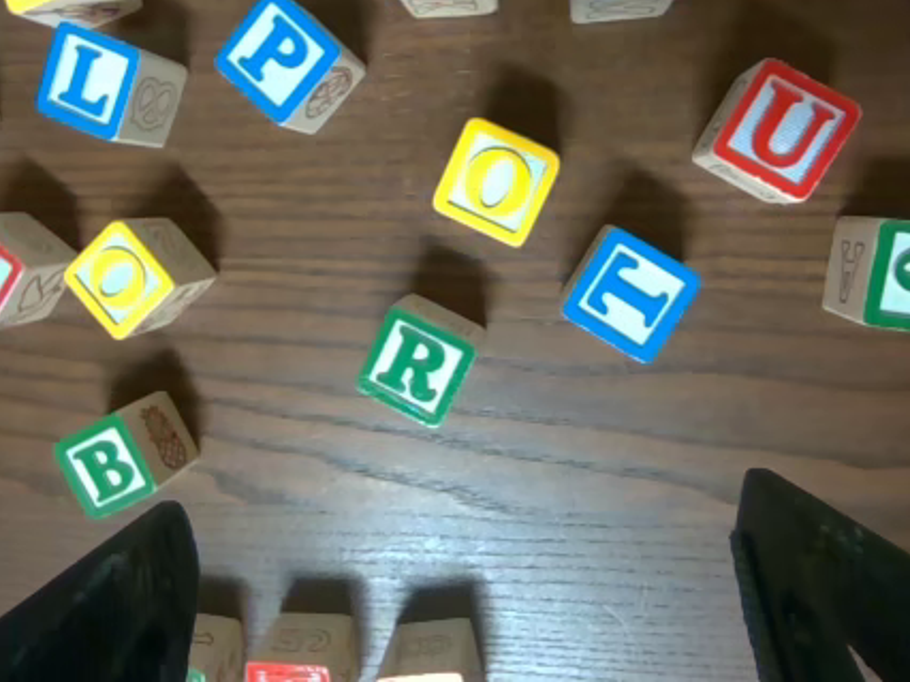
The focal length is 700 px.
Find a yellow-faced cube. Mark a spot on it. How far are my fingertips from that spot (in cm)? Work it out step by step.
Where the fingertips would meet: at (444, 548), depth ≈ 9.5 cm
Yellow-faced cube: at (503, 167), depth ≈ 20.2 cm
Ahead = object depth - fingertip depth = 20.2 - 9.5 = 10.7 cm
Right of the fingertips ≈ 1.7 cm
Down from the fingertips ≈ -7.1 cm
Total distance = sqrt(ahead^2 + right^2 + down^2) = sqrt(10.7^2 + 1.7^2 + (-7.1)^2) = 13.0 cm
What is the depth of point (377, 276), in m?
0.24
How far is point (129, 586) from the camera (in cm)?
7.7
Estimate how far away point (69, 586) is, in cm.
7.1
